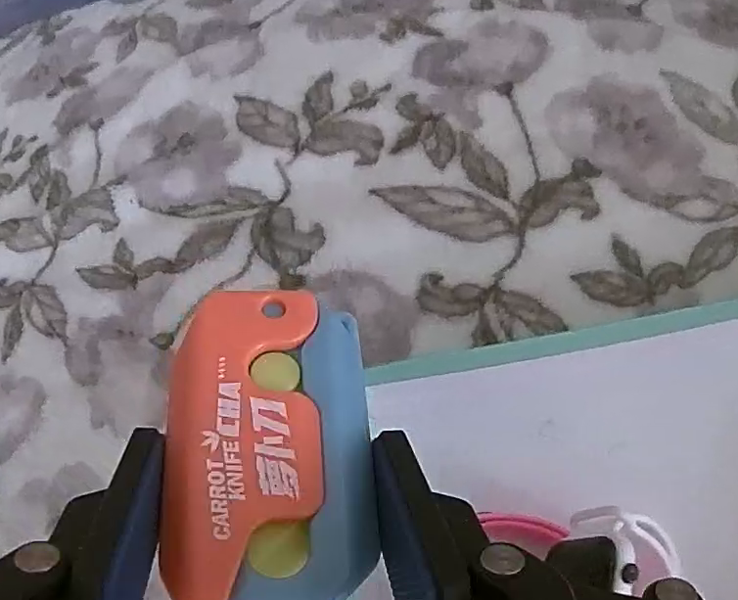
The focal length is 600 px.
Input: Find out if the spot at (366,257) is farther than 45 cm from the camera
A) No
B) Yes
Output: A)
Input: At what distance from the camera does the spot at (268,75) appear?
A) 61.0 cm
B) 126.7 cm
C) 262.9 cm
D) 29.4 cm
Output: D)
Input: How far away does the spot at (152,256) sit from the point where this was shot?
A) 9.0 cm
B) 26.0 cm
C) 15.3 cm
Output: B)
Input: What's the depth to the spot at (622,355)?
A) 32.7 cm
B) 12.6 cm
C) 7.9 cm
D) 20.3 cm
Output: D)
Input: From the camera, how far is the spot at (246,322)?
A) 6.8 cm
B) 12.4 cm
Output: B)
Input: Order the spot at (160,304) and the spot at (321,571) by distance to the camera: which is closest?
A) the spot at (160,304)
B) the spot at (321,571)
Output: B)
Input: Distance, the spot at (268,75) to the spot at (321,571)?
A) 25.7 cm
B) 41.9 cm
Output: A)
